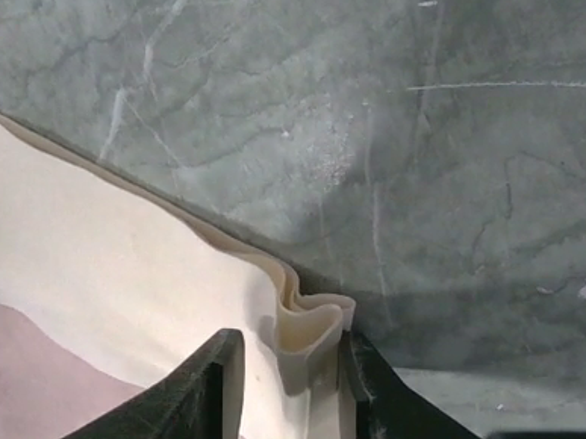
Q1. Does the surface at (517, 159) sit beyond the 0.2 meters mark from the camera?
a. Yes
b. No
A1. b

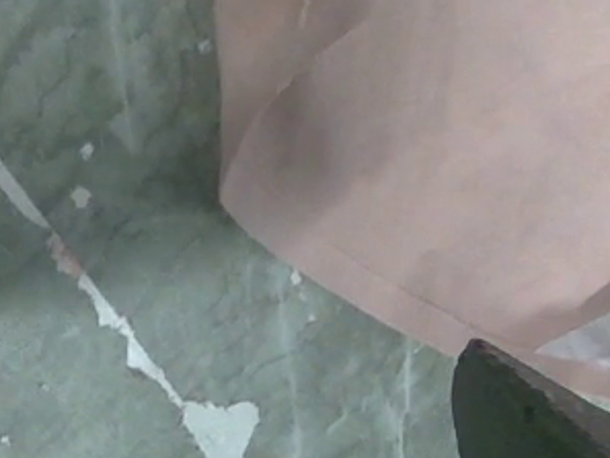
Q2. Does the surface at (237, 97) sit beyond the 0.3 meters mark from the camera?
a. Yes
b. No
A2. b

